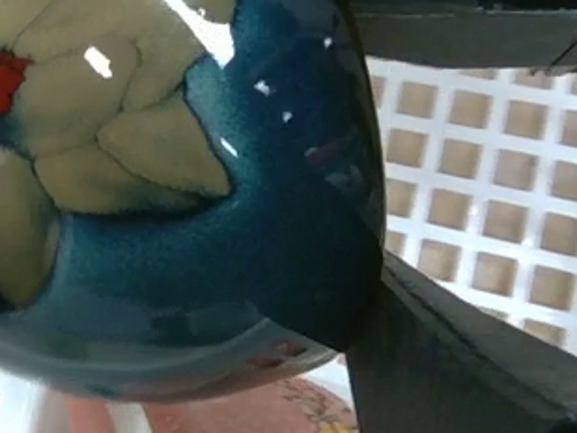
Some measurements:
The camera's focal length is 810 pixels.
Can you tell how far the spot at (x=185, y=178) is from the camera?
9.8 cm
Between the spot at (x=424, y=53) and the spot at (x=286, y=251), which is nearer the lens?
The spot at (x=286, y=251)
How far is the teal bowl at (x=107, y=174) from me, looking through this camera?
9.7 cm
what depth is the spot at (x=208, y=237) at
9.9 cm
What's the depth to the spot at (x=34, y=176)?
9.8 cm
